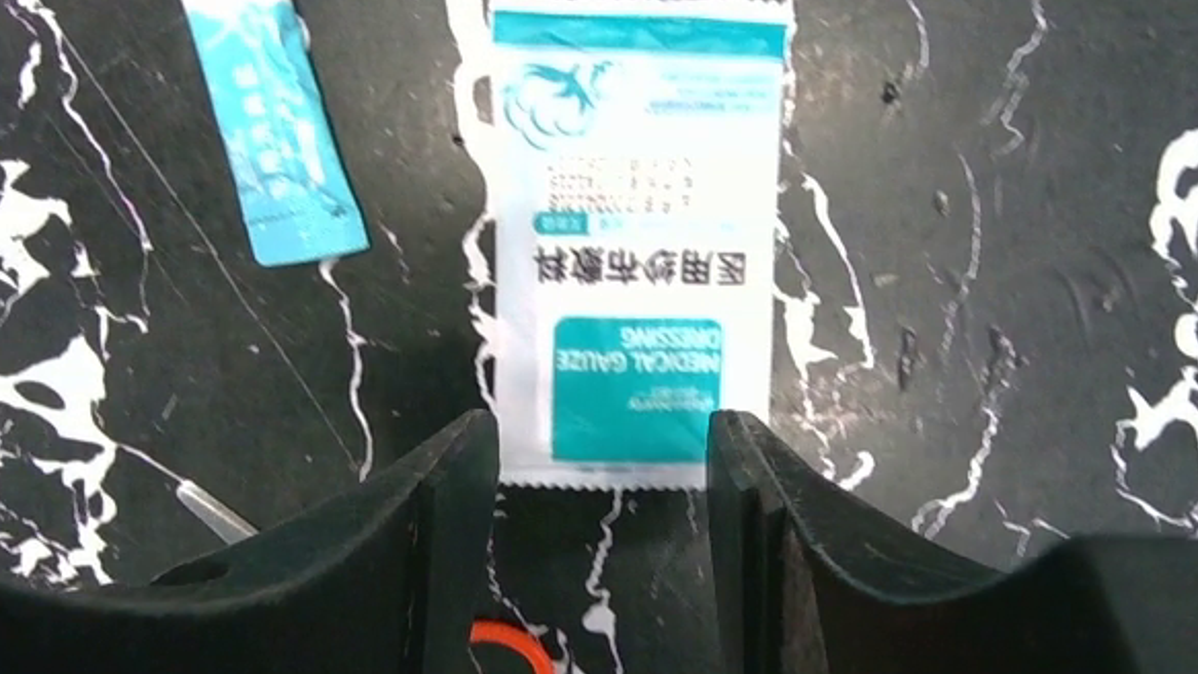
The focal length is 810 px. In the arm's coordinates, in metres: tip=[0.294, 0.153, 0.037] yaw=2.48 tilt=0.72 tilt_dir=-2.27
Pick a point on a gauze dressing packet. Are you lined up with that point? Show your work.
Gauze dressing packet: at (635, 105)
Going straight down, the gripper lands at: (600, 395)
Offset right in the picture ≈ 0.007 m
Offset up in the picture ≈ 0.060 m
Picture right, in the arm's axes = (cos(yaw), sin(yaw)) = (cos(2.48), sin(2.48)) = (-0.789, 0.614)
Picture up, in the arm's axes = (-sin(yaw), cos(yaw)) = (-0.614, -0.789)
Move = offset right × picture right + offset up × picture up = 0.007 × (-0.789, 0.614) + 0.060 × (-0.614, -0.789) = (-0.042, -0.043) m
Goal = tip + move = (0.294, 0.153) + (-0.042, -0.043) = (0.252, 0.110) m
Length of the move = √((-0.042)² + (-0.043)²) = 0.060 m
Lined up (within 0.02 m)? 0.060 ≥ 0.02, so no
